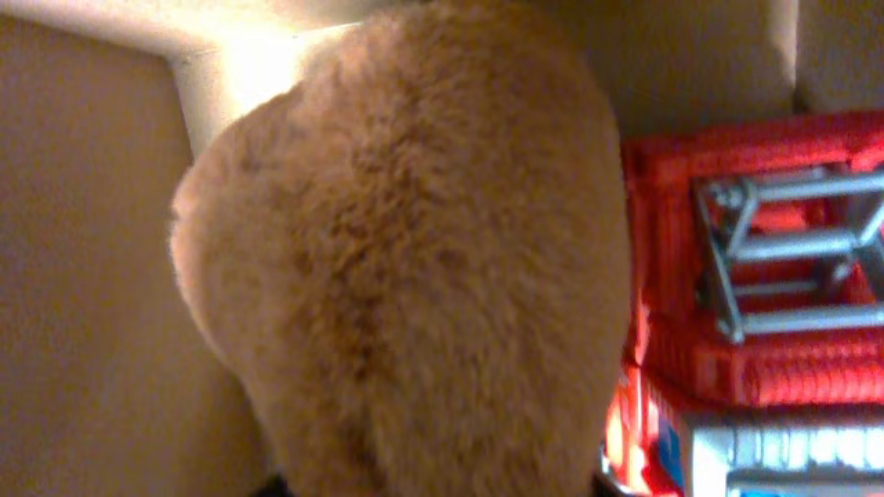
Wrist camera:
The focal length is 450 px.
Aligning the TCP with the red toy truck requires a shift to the right.
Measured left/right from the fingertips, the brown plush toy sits 0.2 inches to the left.
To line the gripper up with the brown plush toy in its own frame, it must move 1.7 inches up.
